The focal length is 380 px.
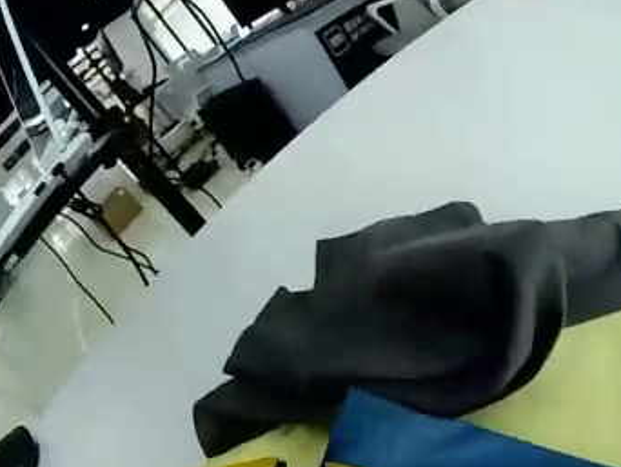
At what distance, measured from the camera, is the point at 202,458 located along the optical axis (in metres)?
0.15

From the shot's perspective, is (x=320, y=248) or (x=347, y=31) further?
(x=347, y=31)

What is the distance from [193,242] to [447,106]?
237mm

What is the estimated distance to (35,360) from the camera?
229.2cm

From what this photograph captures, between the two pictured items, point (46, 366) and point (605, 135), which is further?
point (46, 366)

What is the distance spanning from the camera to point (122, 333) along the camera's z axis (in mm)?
273

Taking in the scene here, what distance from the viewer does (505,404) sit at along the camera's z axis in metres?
0.10

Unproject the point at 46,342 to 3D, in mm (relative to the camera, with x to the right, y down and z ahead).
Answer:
(-2090, 792, 2419)

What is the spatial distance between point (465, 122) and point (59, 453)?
37.6cm

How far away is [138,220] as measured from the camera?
128.64 inches

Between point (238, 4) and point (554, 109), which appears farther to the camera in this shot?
point (238, 4)

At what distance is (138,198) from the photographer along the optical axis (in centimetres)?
350.9

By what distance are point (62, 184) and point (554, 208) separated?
0.38 m

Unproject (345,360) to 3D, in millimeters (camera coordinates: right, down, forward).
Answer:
(12, 41, 120)

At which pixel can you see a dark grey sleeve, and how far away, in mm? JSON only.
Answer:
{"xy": [453, 309], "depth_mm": 98}

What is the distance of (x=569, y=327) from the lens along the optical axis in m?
0.11

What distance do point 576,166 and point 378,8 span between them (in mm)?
1977

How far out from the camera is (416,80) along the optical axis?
1.122ft
